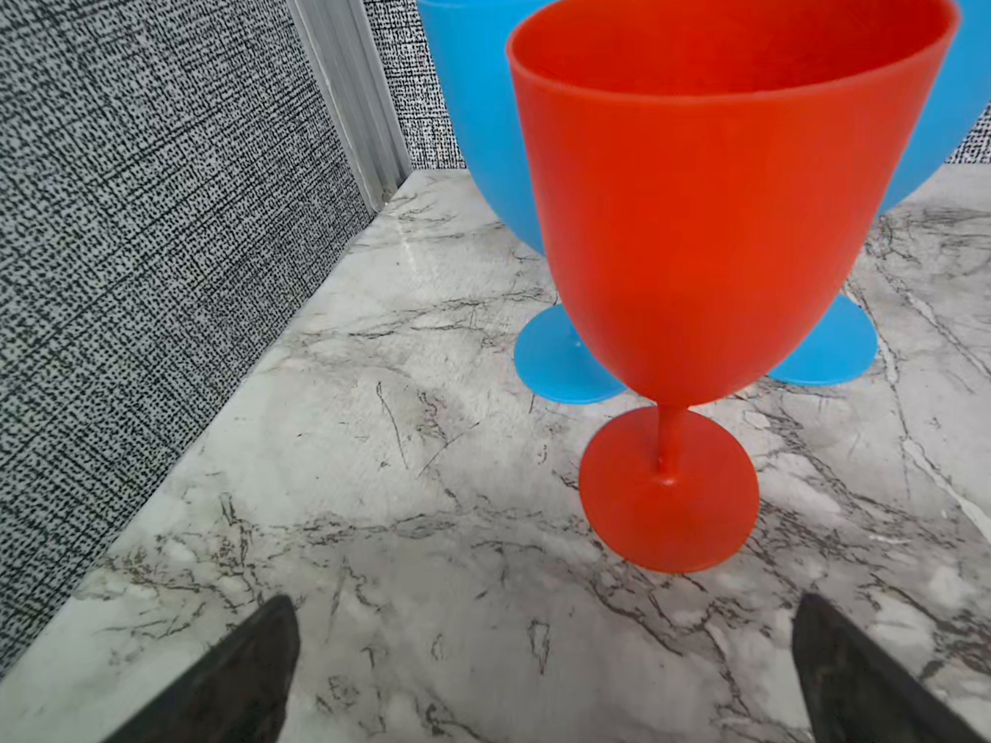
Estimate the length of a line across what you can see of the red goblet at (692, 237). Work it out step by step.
True size ~ 7.1 cm
Edge pixels: (531, 172), (835, 295)
Size in pixels = sqrt((835 - 531)**2 + (295 - 172)**2) = 328 px
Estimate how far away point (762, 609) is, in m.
0.176
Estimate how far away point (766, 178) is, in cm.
8.0
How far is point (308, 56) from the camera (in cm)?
39.5
